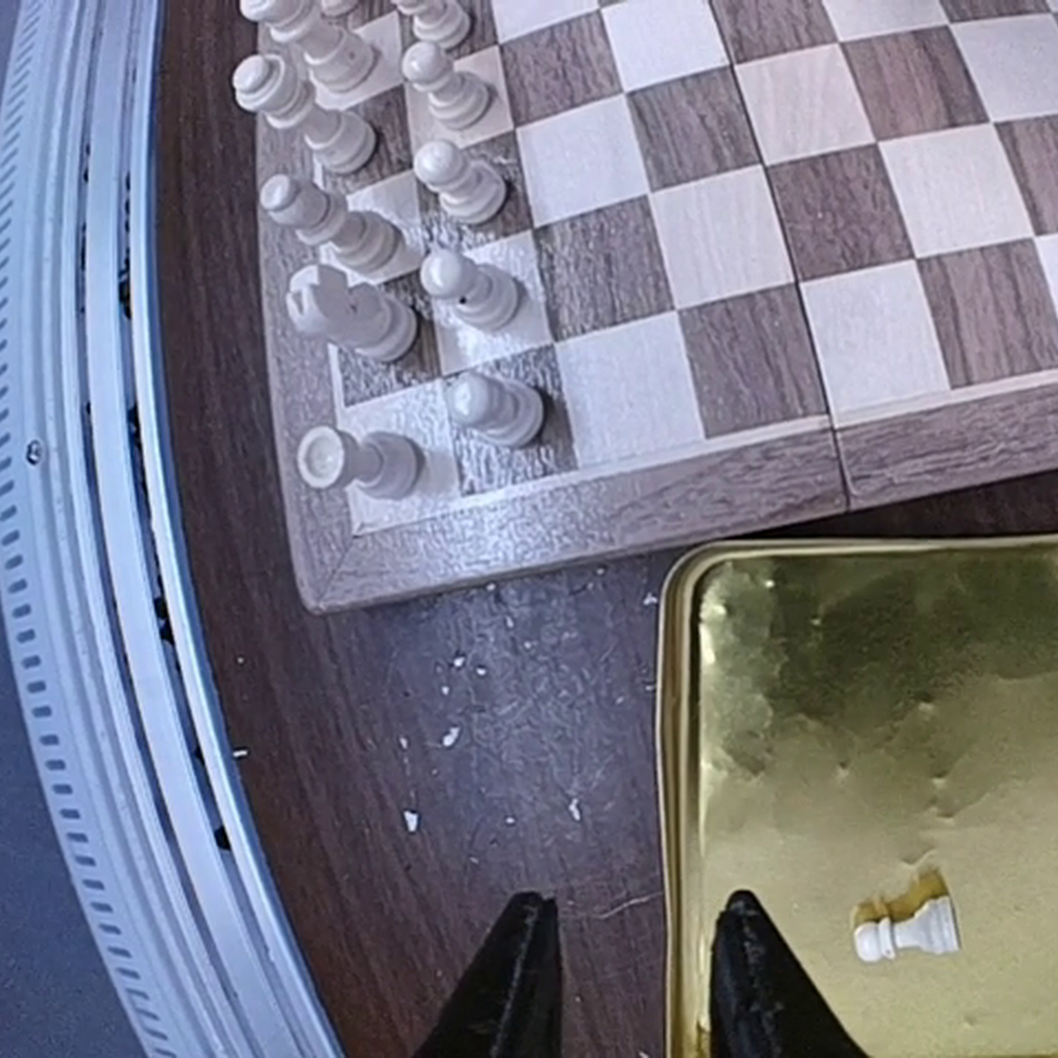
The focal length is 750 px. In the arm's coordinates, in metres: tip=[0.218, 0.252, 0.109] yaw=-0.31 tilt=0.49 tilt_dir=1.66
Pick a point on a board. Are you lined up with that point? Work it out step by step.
Board: at (843, 254)
Spot straight below the gripper: (709, 747)
Offset right in the image ≈ 0.035 m
Offset up in the image ≈ 0.116 m
Image right, in the arm's axes = (cos(yaw), sin(yaw)) = (cos(-0.31), sin(-0.31)) = (0.952, -0.305)
Image up, in the arm's axes = (-sin(yaw), cos(yaw)) = (0.305, 0.952)
Move = offset right * image right + offset up * image up = 0.035 * (0.952, -0.305) + 0.116 * (0.305, 0.952) = (0.069, 0.100) m
New position = tip + move = (0.218, 0.252) + (0.069, 0.100) = (0.287, 0.352) m
Length of the move = sqrt(0.069^2 + 0.100^2) = 0.121 m
Lined up (within 0.02 m)? 0.121 >= 0.02, so no
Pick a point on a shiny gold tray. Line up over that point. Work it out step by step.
Shiny gold tray: at (1048, 726)
Spot straight below the gripper: (709, 747)
Offset right in the image ≈ 0.089 m
Offset up in the image ≈ 0.003 m
Image right, in the arm's axes = (cos(yaw), sin(yaw)) = (cos(-0.31), sin(-0.31)) = (0.952, -0.305)
Image up, in the arm's axes = (-sin(yaw), cos(yaw)) = (0.305, 0.952)
Move = offset right * image right + offset up * image up = 0.089 * (0.952, -0.305) + 0.003 * (0.305, 0.952) = (0.086, -0.024) m
New position = tip + move = (0.218, 0.252) + (0.086, -0.024) = (0.304, 0.228) m
Length of the move = sqrt(0.086^2 + (-0.024)^2) = 0.089 m
Lined up before the move (within 0.02 m)? 0.089 >= 0.02, so no
